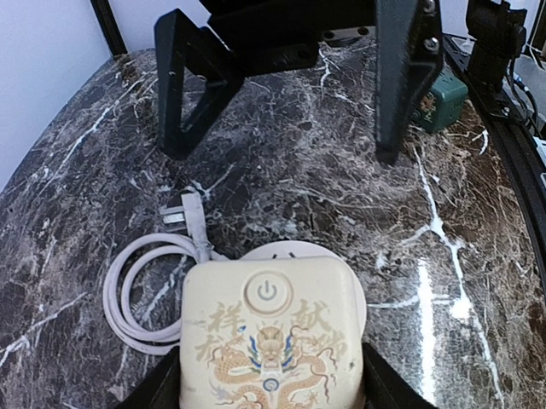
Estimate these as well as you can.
<question>what's the real distance the cube at (x=445, y=101) to point (x=43, y=71)
A rough figure will do. Answer in a sentence.</question>
<answer>The direct distance between the cube at (x=445, y=101) and point (x=43, y=71) works out to 0.67 metres.</answer>
<question>Depth order question: does point (x=106, y=358) come after the cube at (x=445, y=101) going away from the camera? Return a boolean.</question>
<answer>False</answer>
<question>Tell me the distance between the camera and point (x=43, y=71). A rough figure will do. Answer in a sentence.</question>
<answer>Looking through the camera, point (x=43, y=71) is about 0.42 metres away.</answer>
